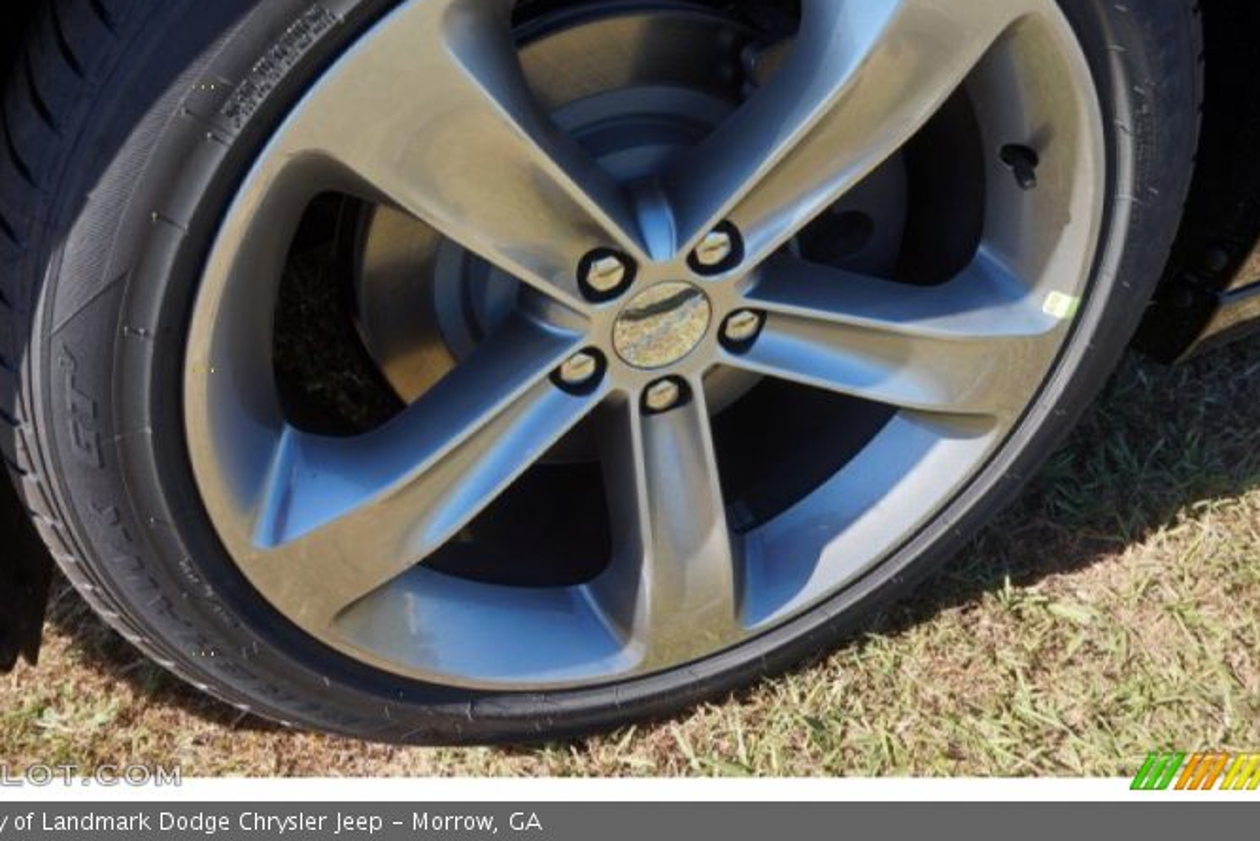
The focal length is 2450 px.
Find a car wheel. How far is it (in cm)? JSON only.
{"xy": [580, 220], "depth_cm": 132.7}
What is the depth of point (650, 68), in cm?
141.1
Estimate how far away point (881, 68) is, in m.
1.327
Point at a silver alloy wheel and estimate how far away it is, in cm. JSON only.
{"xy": [675, 310], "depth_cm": 138.1}
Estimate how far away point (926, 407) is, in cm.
148.3
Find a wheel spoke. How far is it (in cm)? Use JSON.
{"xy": [845, 89], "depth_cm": 132.2}
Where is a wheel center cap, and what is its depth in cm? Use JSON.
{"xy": [662, 324], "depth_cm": 138.5}
